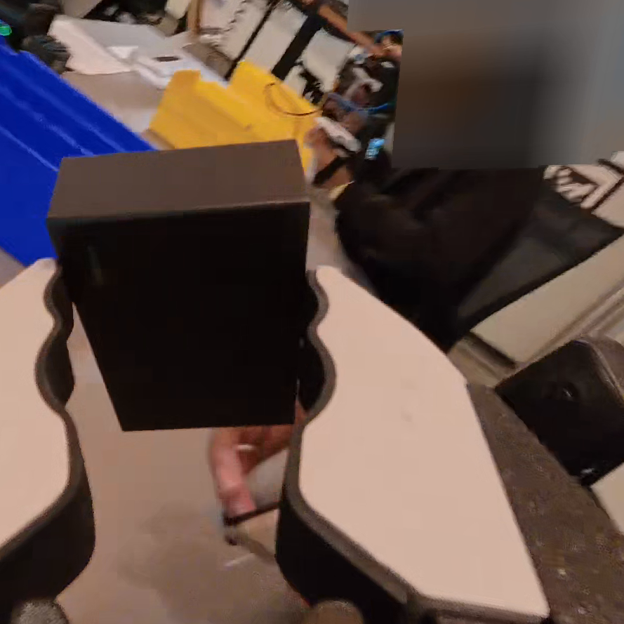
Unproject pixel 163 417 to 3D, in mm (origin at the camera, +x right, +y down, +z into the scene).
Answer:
(-43, 30, 154)

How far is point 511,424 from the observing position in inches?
3.59

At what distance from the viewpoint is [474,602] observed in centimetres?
6.6

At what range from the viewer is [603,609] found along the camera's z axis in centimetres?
6.8

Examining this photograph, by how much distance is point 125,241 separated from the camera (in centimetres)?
11.2

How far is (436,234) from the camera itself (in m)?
1.20

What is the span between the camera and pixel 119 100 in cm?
97.7

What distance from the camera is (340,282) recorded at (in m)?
0.12

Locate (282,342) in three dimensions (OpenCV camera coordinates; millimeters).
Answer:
(-9, 7, 140)

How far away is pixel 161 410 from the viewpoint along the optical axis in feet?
0.50

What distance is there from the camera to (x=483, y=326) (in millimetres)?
4491

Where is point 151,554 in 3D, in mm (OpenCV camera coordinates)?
(-105, 154, 345)
